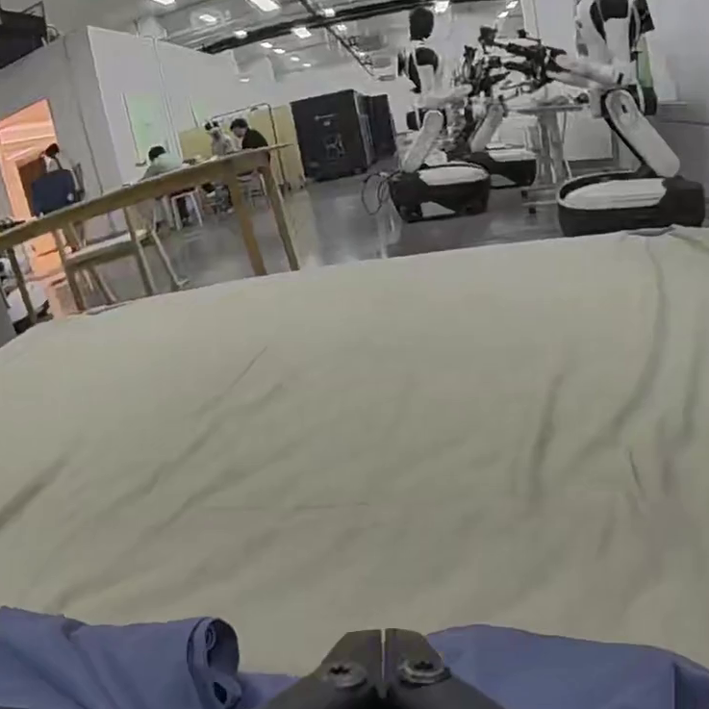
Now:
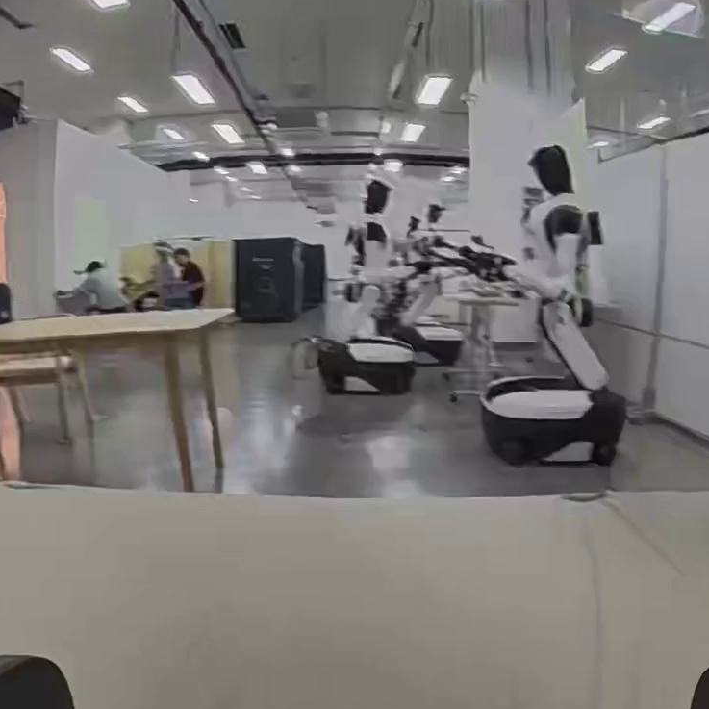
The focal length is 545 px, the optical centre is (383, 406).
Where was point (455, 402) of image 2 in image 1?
[533, 213]
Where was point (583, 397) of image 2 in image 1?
[657, 185]
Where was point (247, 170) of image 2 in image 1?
[292, 38]
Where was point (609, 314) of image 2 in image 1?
[678, 111]
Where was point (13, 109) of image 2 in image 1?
[39, 29]
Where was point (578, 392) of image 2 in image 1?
[652, 180]
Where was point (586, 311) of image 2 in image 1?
[650, 100]
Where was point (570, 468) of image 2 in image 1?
hidden
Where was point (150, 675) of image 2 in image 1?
[208, 388]
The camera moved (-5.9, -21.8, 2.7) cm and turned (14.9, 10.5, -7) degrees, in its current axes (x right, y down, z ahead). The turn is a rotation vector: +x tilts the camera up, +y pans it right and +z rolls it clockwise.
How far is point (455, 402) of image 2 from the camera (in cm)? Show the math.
In image 1: (533, 213)
Lens distortion: too large to triangulate
Estimated depth ≈ 378.7 cm
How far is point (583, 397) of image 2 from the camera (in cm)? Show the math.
In image 1: (657, 185)
Lens distortion: too large to triangulate
Estimated depth ≈ 251.3 cm
